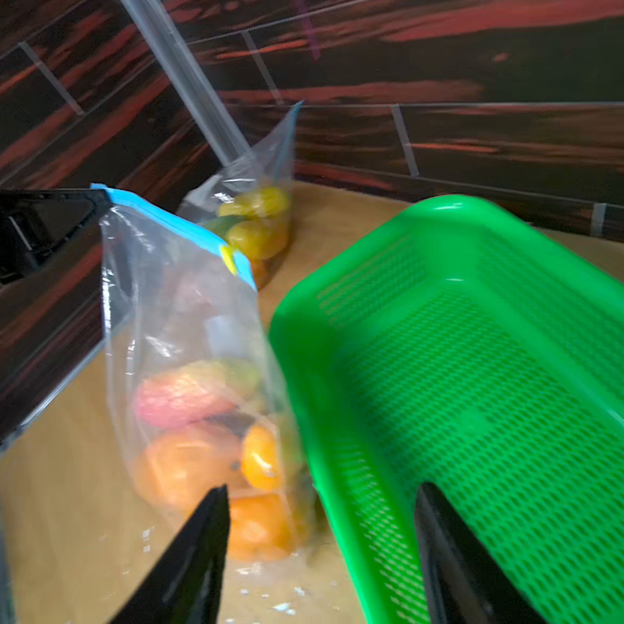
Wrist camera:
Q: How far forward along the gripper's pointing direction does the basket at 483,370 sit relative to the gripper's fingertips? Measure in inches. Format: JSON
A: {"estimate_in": 9.0}
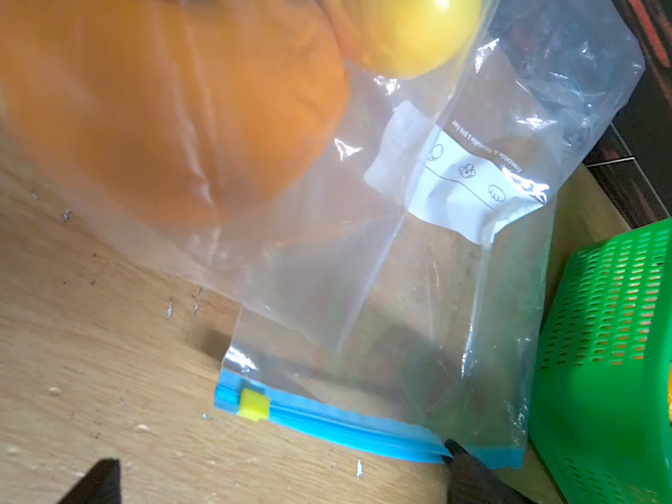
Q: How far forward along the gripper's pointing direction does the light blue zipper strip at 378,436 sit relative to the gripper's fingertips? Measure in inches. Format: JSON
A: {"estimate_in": 3.8}
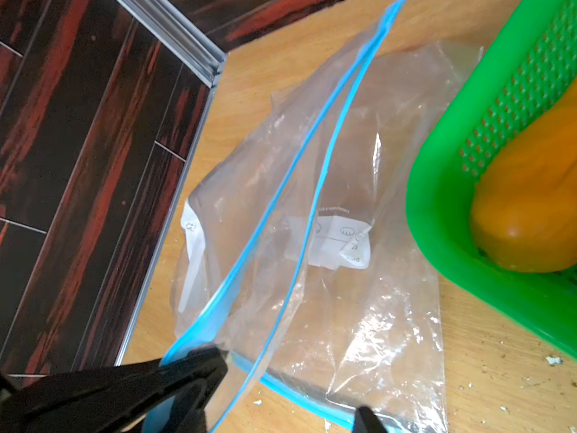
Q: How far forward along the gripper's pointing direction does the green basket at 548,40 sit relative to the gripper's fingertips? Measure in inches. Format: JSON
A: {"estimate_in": 6.6}
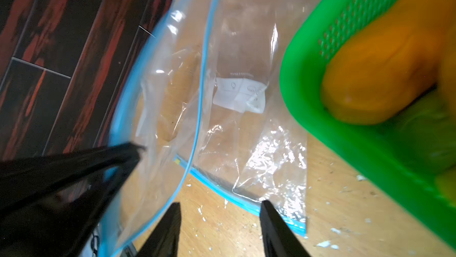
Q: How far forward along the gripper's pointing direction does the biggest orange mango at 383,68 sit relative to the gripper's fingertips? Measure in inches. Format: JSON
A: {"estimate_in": 3.3}
